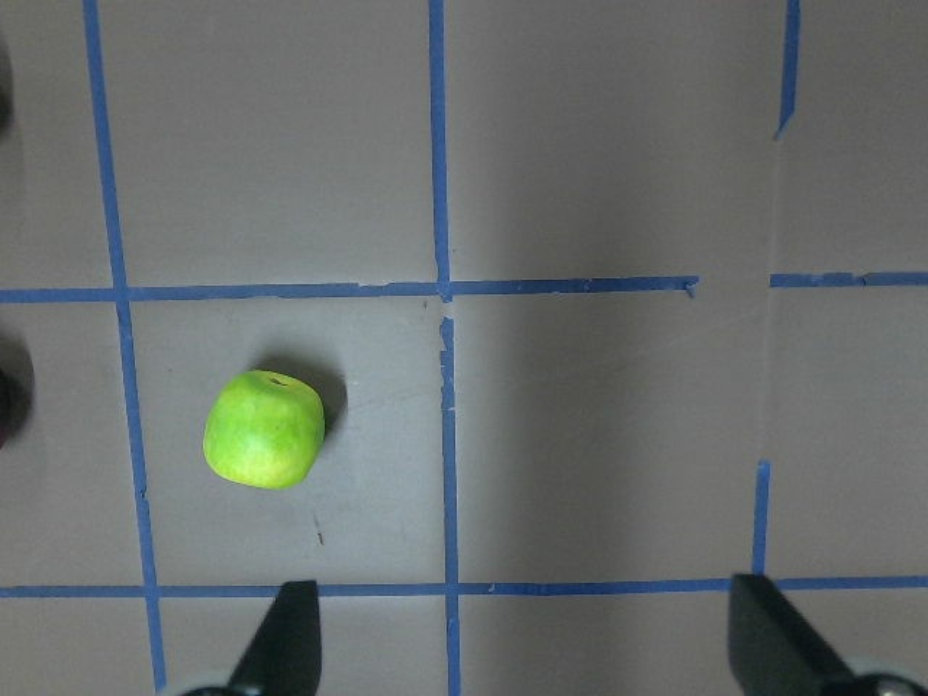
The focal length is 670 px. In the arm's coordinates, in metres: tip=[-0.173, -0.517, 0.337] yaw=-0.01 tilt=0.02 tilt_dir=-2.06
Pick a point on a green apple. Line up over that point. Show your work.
Green apple: at (264, 429)
Going straight down, the gripper lands at: (491, 368)
Offset right in the picture ≈ -0.150 m
Offset up in the picture ≈ -0.026 m
Picture right, in the arm's axes = (cos(yaw), sin(yaw)) = (cos(-0.01), sin(-0.01)) = (1.000, -0.010)
Picture up, in the arm's axes = (-sin(yaw), cos(yaw)) = (0.010, 1.000)
Move = offset right · picture right + offset up · picture up = -0.150 · (1.000, -0.010) + (-0.026) · (0.010, 1.000) = (-0.150, -0.024) m
Target = tip + move = (-0.173, -0.517) + (-0.150, -0.024) = (-0.323, -0.541) m
Length of the move = √((-0.150)² + (-0.024)²) = 0.152 m
Lined up before moving (within 0.02 m)? 0.152 ≥ 0.02, so no
